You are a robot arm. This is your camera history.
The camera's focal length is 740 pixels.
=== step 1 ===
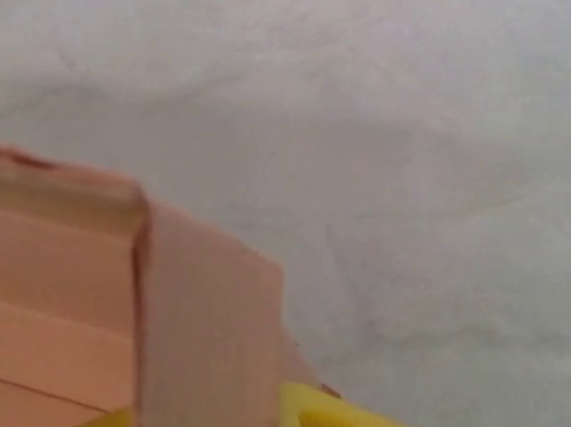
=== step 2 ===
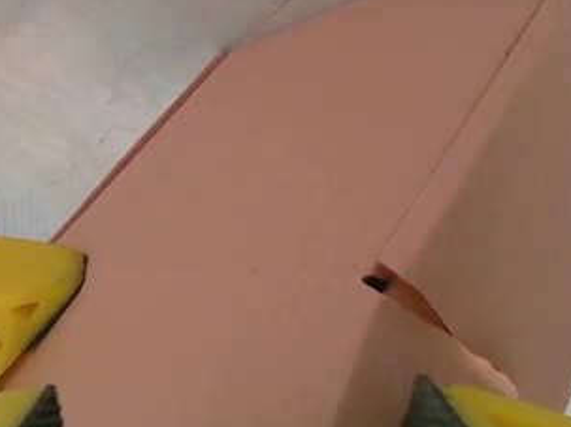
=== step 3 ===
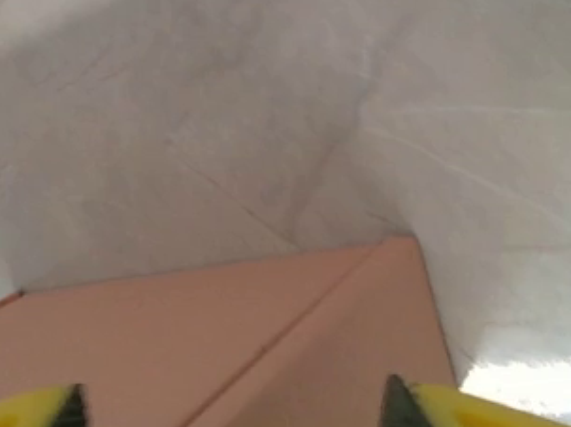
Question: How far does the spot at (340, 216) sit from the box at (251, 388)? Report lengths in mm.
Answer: Around 67 millimeters.

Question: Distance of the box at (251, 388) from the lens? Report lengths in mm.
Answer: The camera is 119 millimeters from the box at (251, 388).

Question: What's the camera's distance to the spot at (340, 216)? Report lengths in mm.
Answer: Estimated at 178 millimeters.

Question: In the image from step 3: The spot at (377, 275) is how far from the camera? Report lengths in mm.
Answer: It's roughly 154 millimeters from the lens.

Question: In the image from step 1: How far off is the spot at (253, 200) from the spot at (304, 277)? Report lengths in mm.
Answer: They're about 32 millimeters apart.

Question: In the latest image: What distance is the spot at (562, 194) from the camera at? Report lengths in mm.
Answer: Its depth is about 150 millimeters.

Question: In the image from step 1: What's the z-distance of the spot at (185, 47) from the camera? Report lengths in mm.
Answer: Roughly 279 millimeters.

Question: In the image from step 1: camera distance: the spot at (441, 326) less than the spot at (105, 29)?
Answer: Yep

